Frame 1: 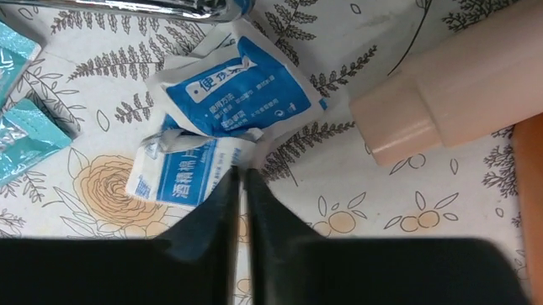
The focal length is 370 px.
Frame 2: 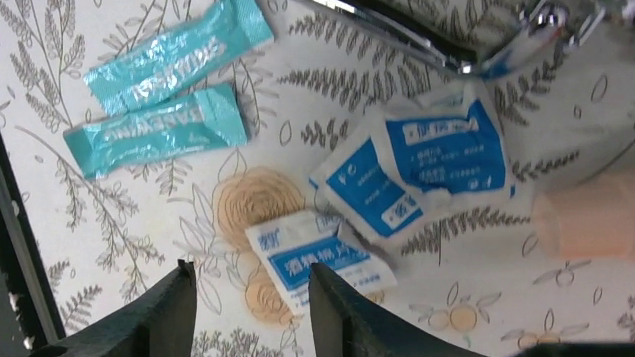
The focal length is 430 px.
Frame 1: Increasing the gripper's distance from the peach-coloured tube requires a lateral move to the left.
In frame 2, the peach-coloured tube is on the right.
